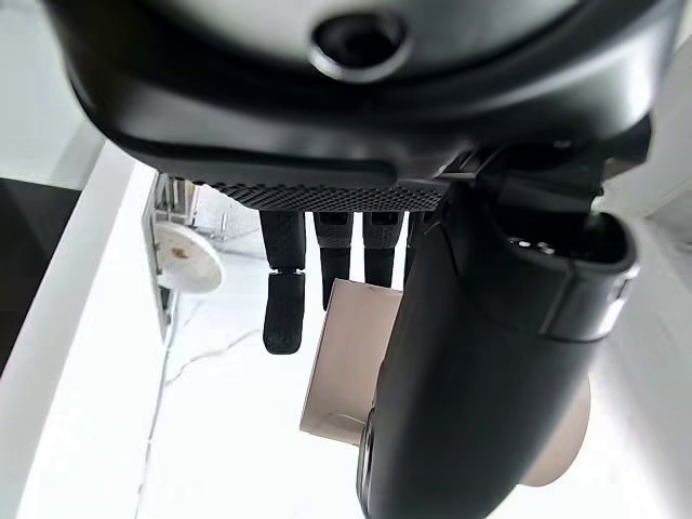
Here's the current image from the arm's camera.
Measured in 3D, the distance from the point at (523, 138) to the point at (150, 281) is 64.6 cm.
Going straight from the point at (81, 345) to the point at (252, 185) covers 33.0 cm.
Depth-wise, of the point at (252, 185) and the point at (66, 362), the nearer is the point at (252, 185).
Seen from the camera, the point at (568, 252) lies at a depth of 5.6 cm.
